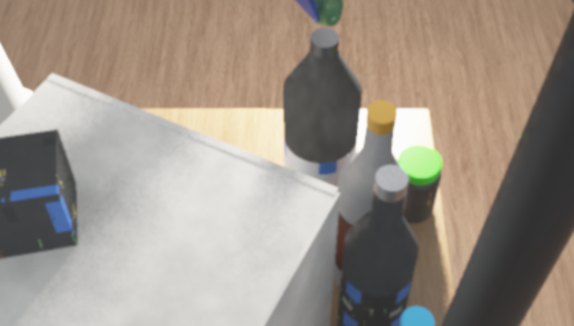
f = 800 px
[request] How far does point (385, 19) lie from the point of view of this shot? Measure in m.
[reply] The camera is 2.310 m from point (385, 19).
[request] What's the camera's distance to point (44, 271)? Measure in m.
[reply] That's 0.686 m.
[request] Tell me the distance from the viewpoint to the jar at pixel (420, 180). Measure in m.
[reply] That's 0.968 m.
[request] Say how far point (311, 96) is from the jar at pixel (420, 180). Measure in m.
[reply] 0.208 m or so.
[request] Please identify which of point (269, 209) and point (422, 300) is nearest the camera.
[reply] point (269, 209)
